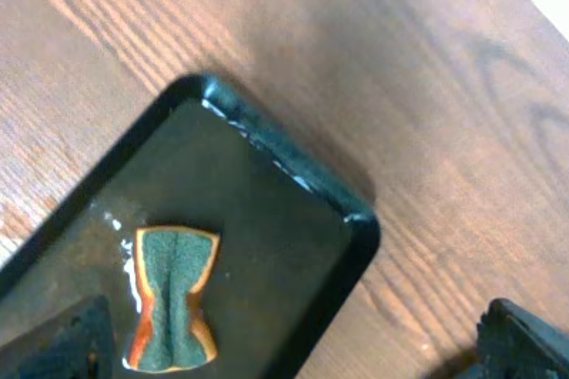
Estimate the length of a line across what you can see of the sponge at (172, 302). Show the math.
Actual size ≈ 9.2 cm
Endpoints: (171, 371), (175, 227)
Apparent size = sqrt((175 - 171)^2 + (371 - 227)^2) = 144 px
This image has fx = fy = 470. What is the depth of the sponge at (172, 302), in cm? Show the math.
Distance from the camera = focal length * actual size / apparent size = 470 * 9.2 / 144 = 30.0 cm
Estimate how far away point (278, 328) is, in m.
0.344
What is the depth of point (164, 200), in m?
0.335
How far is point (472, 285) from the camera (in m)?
0.400
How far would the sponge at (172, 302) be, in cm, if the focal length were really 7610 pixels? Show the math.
Distance from the camera = focal length * actual size / apparent size = 7610 * 9.2 / 144 = 486.2 cm
